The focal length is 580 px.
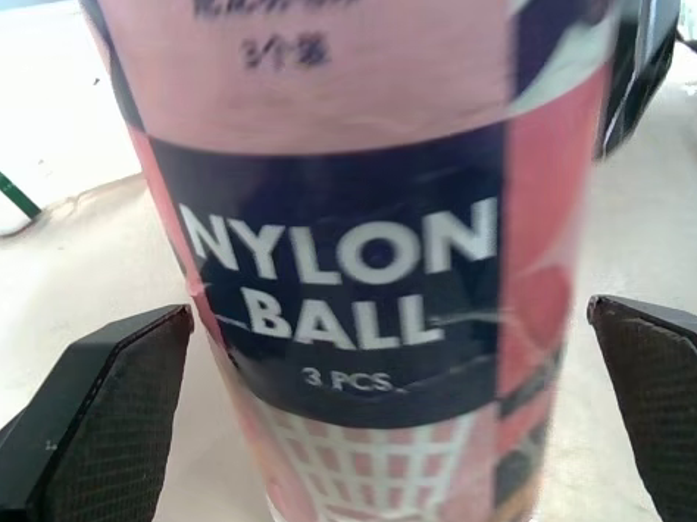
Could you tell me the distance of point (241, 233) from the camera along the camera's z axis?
6.4 centimetres

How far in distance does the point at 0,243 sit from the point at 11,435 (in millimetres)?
204

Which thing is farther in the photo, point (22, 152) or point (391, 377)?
point (22, 152)

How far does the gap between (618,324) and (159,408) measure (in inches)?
2.71

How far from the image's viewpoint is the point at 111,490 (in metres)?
0.068

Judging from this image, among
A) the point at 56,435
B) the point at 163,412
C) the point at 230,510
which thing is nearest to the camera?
the point at 56,435

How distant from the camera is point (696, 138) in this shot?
221 mm

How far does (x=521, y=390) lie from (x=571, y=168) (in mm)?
33

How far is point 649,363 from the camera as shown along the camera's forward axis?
0.254 feet

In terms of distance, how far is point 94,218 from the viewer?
0.239 m

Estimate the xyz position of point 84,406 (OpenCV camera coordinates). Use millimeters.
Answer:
(-30, 16, 65)

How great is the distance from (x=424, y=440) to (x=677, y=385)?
33 mm

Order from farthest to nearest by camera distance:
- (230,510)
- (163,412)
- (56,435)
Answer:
(230,510) > (163,412) > (56,435)

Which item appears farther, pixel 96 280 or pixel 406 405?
pixel 96 280

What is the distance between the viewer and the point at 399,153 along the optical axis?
5.6 centimetres

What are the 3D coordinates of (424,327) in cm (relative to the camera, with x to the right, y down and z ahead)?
(0.9, 0.8, 6.7)

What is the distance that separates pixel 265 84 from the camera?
0.179ft

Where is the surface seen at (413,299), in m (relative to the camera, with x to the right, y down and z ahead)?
(0.007, 0.004, 0.065)

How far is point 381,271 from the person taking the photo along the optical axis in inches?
2.46

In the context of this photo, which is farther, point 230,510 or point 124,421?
point 230,510

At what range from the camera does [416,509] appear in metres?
0.088

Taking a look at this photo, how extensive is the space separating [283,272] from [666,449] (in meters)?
0.056
